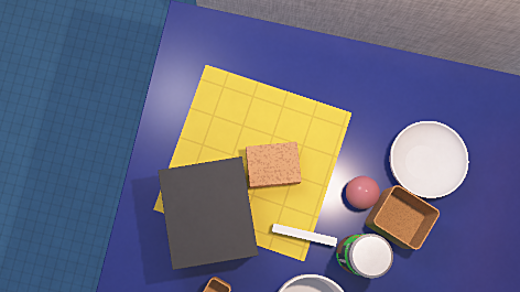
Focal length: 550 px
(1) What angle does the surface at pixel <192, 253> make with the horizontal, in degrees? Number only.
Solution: 0
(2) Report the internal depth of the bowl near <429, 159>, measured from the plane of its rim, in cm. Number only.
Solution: 3.8
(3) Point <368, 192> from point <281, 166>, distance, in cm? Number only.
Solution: 14.9
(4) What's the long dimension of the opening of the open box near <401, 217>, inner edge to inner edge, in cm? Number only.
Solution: 8.2
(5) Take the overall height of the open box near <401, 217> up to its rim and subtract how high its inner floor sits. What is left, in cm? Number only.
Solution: 6.4
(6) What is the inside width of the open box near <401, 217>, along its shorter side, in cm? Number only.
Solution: 7.2
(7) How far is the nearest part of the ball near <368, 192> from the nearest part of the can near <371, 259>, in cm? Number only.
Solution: 4.3
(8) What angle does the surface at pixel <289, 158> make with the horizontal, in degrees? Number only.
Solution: 0
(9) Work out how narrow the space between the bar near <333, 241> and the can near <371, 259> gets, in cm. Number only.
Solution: 0.6
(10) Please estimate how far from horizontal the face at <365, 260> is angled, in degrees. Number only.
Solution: 0
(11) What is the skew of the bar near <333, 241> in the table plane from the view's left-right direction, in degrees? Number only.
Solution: 13
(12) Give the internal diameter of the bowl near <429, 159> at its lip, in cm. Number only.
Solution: 12.6
